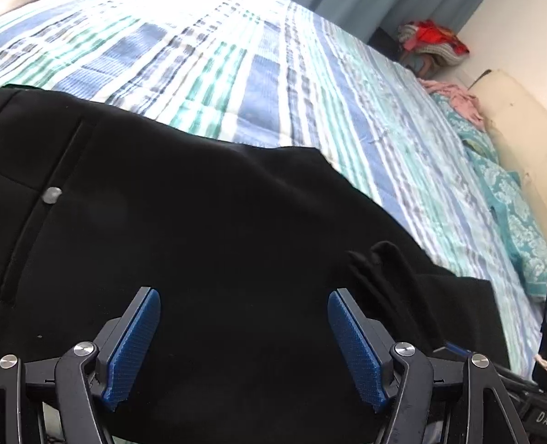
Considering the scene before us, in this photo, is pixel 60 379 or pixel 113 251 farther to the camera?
pixel 113 251

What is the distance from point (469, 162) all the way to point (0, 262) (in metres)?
1.285

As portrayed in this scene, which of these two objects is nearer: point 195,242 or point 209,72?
point 195,242

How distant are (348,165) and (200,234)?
0.262 m

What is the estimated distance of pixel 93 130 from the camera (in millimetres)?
149

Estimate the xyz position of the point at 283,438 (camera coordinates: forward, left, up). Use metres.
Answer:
(0.127, -0.010, -0.123)

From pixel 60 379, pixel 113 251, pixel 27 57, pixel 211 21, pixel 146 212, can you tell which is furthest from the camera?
pixel 211 21

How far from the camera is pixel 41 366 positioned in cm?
5.6

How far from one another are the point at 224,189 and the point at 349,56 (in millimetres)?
985

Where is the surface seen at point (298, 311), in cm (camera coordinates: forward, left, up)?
(17.3, -1.7, -5.6)

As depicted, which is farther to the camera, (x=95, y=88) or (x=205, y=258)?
(x=95, y=88)

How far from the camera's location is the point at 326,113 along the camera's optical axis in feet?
1.456

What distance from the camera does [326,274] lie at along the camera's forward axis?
0.652ft

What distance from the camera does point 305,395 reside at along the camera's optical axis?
0.145 m

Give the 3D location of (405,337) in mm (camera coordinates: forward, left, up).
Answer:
(155, -85, -72)

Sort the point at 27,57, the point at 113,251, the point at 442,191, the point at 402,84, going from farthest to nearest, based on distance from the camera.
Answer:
the point at 402,84
the point at 442,191
the point at 27,57
the point at 113,251

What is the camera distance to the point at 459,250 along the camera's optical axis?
44.0 centimetres

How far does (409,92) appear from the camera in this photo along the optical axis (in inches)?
44.80

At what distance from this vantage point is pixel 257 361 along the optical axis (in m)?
0.144

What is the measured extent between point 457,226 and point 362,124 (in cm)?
29.3

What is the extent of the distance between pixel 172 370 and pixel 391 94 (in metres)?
1.026

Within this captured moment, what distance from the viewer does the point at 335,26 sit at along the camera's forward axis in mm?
1282

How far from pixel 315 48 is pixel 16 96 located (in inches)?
31.39
